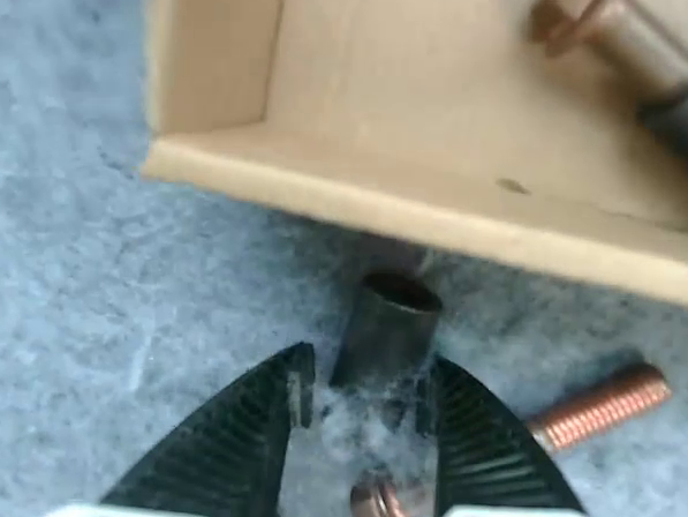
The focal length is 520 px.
What's the depth to the copper bolt at <600, 410> (mm)? Format: JSON
Answer: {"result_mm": 111}
What's the depth to pixel <371, 357> (mm)? Format: JSON
Answer: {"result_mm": 107}
What's the depth to pixel <163, 312> (mm)? Format: JSON
Answer: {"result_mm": 125}
What's the depth to pixel <163, 508> (mm)? Format: JSON
Answer: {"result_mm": 76}
